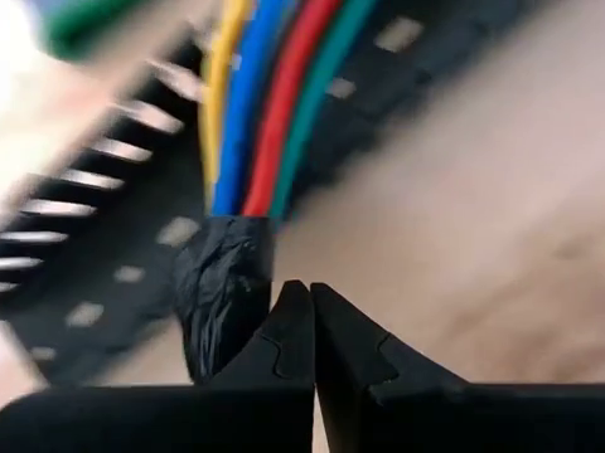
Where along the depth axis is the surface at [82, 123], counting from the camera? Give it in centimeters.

15.4

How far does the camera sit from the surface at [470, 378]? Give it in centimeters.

13.2

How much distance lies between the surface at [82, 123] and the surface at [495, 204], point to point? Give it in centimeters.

15.2

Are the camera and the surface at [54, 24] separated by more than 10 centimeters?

yes

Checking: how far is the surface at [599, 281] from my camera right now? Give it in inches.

5.0

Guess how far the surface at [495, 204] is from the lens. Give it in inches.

5.2

